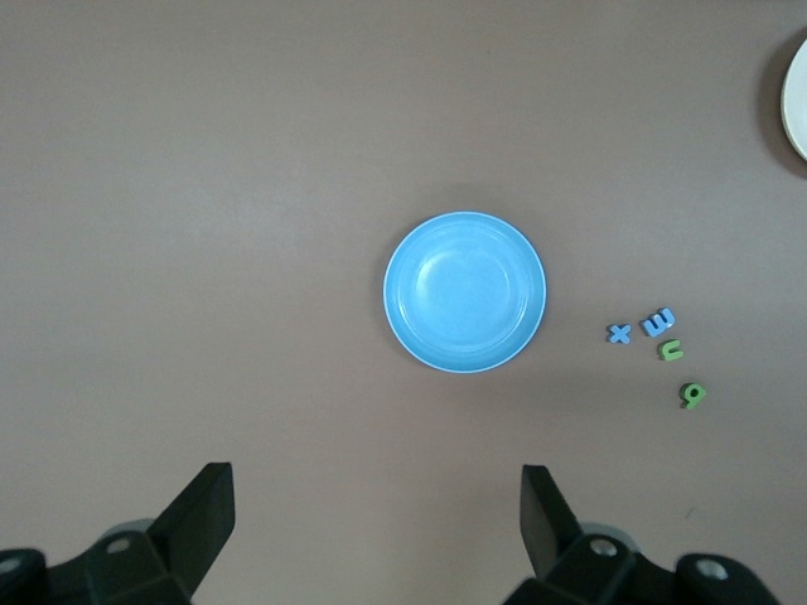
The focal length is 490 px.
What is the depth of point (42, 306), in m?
0.640
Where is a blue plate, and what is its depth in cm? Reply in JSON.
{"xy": [464, 291], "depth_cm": 62.2}
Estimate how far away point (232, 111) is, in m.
0.612
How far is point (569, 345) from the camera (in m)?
0.632
